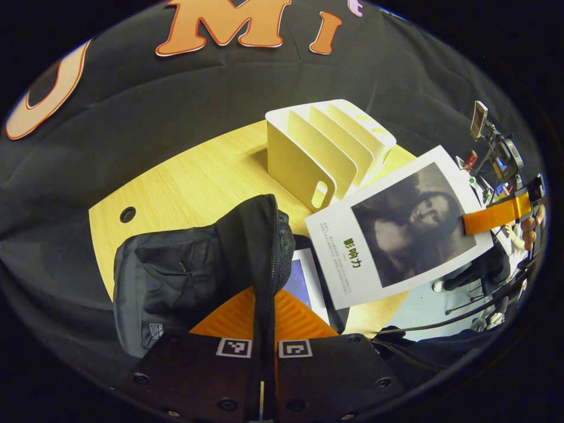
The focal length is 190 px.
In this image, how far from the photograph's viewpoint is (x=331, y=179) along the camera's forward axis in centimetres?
33.9

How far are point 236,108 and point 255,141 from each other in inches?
5.98

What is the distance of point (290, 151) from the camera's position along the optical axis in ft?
1.262

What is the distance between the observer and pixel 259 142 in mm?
616

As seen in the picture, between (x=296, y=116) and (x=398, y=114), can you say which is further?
(x=398, y=114)

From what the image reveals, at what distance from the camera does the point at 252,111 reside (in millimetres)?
602

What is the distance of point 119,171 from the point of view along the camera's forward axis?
403 mm

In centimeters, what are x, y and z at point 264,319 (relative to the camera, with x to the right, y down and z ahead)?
(-0.8, 6.8, 8.8)

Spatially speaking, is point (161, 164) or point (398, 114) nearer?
point (161, 164)

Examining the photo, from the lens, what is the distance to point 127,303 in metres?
0.219

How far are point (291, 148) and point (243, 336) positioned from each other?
37.5cm

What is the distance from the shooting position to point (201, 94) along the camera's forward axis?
16.02 inches

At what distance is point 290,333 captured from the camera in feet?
0.252

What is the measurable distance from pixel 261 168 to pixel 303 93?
42.7 centimetres

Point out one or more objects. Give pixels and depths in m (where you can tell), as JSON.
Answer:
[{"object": "schoolbag", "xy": [194, 264], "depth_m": 0.301}, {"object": "bookshelf", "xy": [325, 153]}, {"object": "table", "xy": [194, 181], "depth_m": 0.492}]

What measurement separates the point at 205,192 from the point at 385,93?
95.4 centimetres

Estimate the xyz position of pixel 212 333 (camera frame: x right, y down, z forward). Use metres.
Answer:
(-0.033, 0.069, 0.070)

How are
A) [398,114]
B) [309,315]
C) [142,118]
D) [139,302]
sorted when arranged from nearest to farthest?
[309,315]
[139,302]
[142,118]
[398,114]
